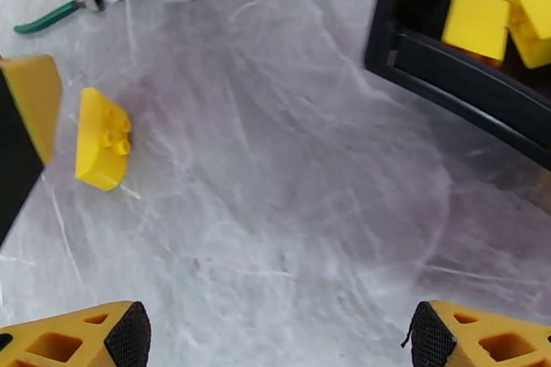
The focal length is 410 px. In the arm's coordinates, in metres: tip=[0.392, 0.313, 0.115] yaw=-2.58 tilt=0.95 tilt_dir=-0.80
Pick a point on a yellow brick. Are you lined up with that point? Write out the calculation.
Yellow brick: pixel (550, 25)
Where the gripper would land if it went straight down: (342, 312)
Offset right in the image ≈ 0.129 m
Offset up in the image ≈ 0.124 m
Image right, in the arm's axes = (cos(yaw), sin(yaw)) = (cos(-2.58), sin(-2.58)) = (-0.846, -0.533)
Image up, in the arm's axes = (-sin(yaw), cos(yaw)) = (0.533, -0.846)
Move = offset right · image right + offset up · image up = 0.129 · (-0.846, -0.533) + 0.124 · (0.533, -0.846) = (-0.043, -0.174) m
Goal = tip + move = (0.392, 0.313) + (-0.043, -0.174) = (0.349, 0.139) m
Distance to move = √((-0.043)² + (-0.174)²) = 0.179 m
Lined up (within 0.02 m)? 0.179 ≥ 0.02, so no
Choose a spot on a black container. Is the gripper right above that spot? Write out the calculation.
Black container: pixel (545, 110)
Where the gripper would land if it went straight down: (342, 312)
Offset right in the image ≈ 0.104 m
Offset up in the image ≈ 0.073 m
Image right, in the arm's axes = (cos(yaw), sin(yaw)) = (cos(-2.58), sin(-2.58)) = (-0.846, -0.533)
Image up, in the arm's axes = (-sin(yaw), cos(yaw)) = (0.533, -0.846)
Move = offset right · image right + offset up · image up = 0.104 · (-0.846, -0.533) + 0.073 · (0.533, -0.846) = (-0.049, -0.117) m
Goal = tip + move = (0.392, 0.313) + (-0.049, -0.117) = (0.343, 0.196) m
Distance to move = √((-0.049)² + (-0.117)²) = 0.127 m
Lined up (within 0.02 m)? 0.127 ≥ 0.02, so no
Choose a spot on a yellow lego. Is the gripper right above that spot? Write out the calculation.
Yellow lego: pixel (105, 124)
Where the gripper would land if it went straight down: (342, 312)
Offset right in the image ≈ -0.137 m
Offset up in the image ≈ 0.110 m
Image right, in the arm's axes = (cos(yaw), sin(yaw)) = (cos(-2.58), sin(-2.58)) = (-0.846, -0.533)
Image up, in the arm's axes = (-sin(yaw), cos(yaw)) = (0.533, -0.846)
Move = offset right · image right + offset up · image up = -0.137 · (-0.846, -0.533) + 0.110 · (0.533, -0.846) = (0.175, -0.020) m
Goal = tip + move = (0.392, 0.313) + (0.175, -0.020) = (0.567, 0.293) m
Distance to move = √(0.175² + (-0.020)²) = 0.176 m
Lined up (within 0.02 m)? 0.176 ≥ 0.02, so no
